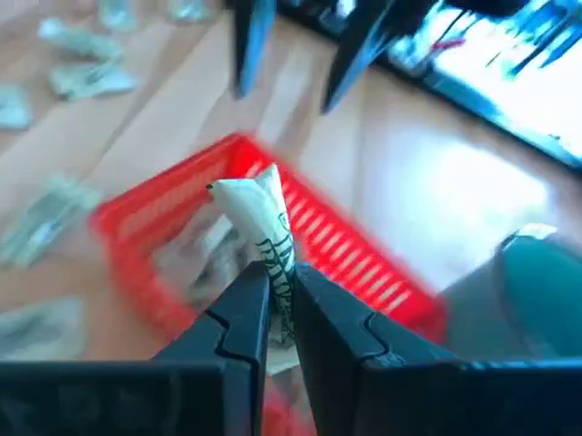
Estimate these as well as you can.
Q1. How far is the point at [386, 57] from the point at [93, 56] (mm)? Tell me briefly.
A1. That's roughly 359 millimetres.

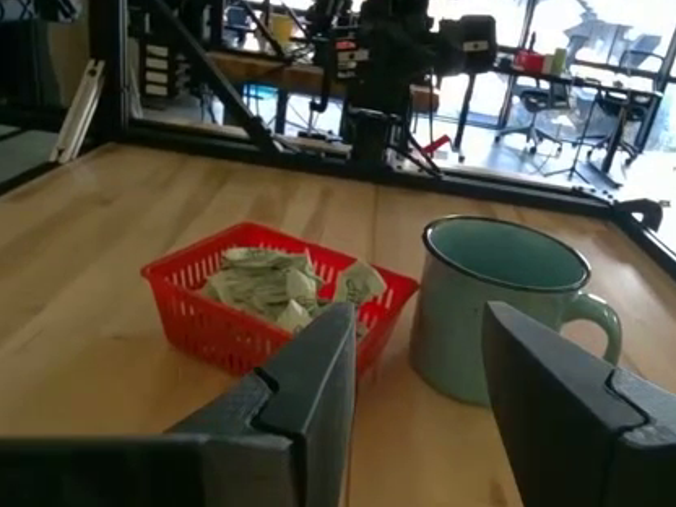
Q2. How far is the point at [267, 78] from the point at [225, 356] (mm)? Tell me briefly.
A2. That's roughly 1457 millimetres.

